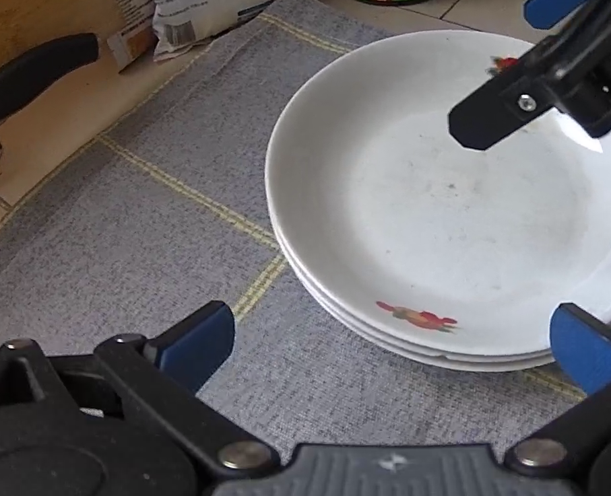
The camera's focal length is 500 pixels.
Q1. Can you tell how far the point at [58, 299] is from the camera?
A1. It's 9.8 in away.

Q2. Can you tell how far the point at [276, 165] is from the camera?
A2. It's 8.5 in away.

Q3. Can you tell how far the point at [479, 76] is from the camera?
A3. It's 9.8 in away.

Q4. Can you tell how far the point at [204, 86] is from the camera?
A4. It's 12.8 in away.

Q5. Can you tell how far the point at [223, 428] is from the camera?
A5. It's 2.8 in away.

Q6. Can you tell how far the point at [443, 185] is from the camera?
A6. It's 9.1 in away.

